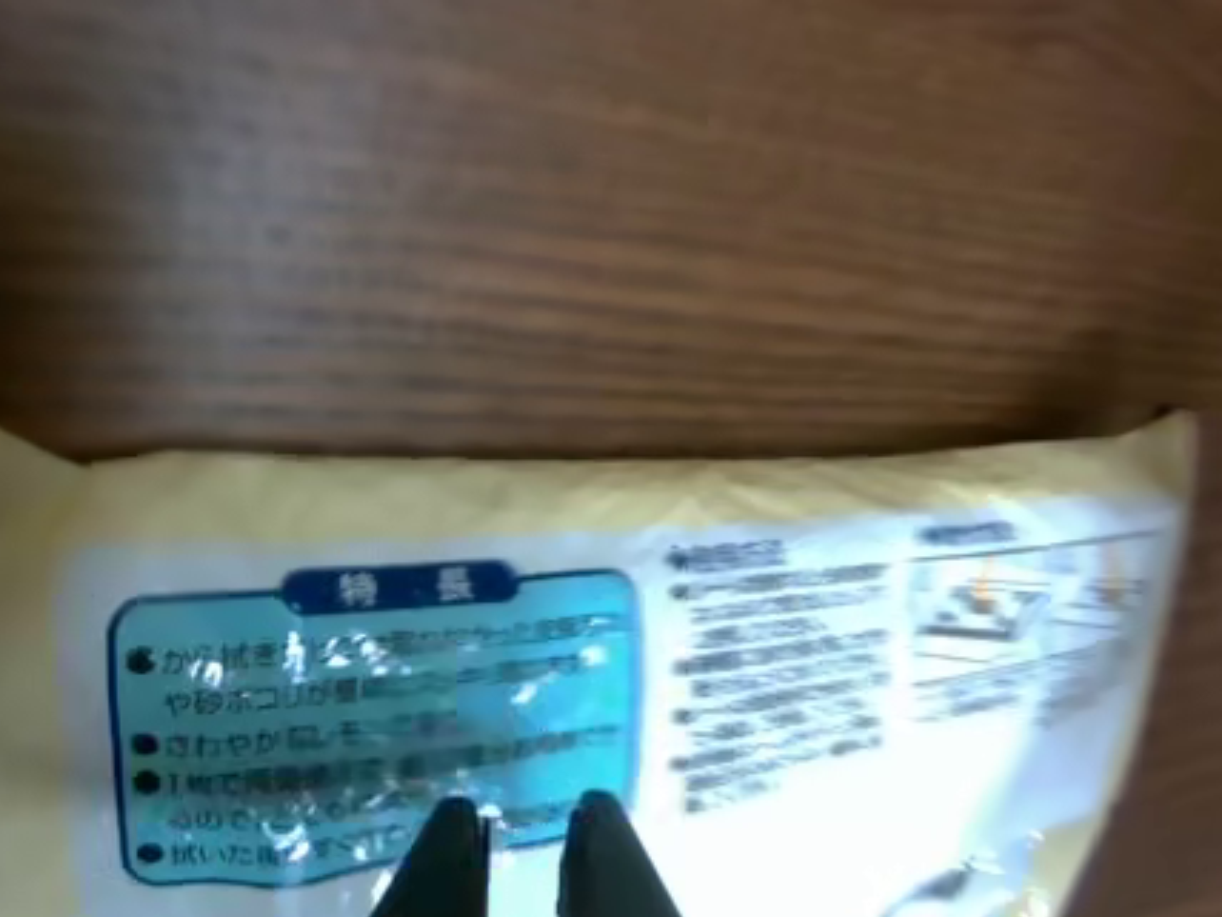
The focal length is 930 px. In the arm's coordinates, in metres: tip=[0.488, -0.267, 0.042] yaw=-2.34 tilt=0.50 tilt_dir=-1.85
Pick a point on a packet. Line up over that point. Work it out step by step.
Packet: at (264, 647)
Where the gripper would land: (406, 737)
Offset right in the image ≈ -0.017 m
Offset up in the image ≈ 0.013 m
Image right, in the arm's axes = (cos(yaw), sin(yaw)) = (cos(-2.34), sin(-2.34)) = (-0.696, -0.718)
Image up, in the arm's axes = (-sin(yaw), cos(yaw)) = (0.718, -0.696)
Move = offset right × image right + offset up × image up = -0.017 × (-0.696, -0.718) + 0.013 × (0.718, -0.696) = (0.021, 0.003) m
Target = tip + move = (0.488, -0.267) + (0.021, 0.003) = (0.509, -0.264) m
Distance to move = √(0.021² + 0.003²) = 0.021 m
Already lined up (within 0.02 m)? 0.021 ≥ 0.02, so no
